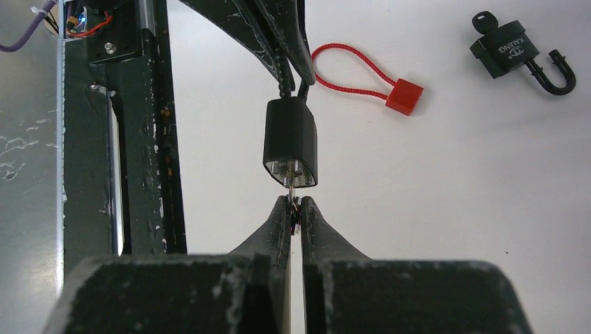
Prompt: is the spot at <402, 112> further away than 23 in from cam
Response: No.

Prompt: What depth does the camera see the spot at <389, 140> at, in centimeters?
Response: 34.5 cm.

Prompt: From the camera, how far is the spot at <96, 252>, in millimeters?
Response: 336 mm.

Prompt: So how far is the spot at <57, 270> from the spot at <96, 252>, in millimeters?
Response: 49 mm.

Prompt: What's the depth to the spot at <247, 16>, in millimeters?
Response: 117 mm.

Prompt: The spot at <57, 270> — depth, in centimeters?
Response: 33.6 cm.

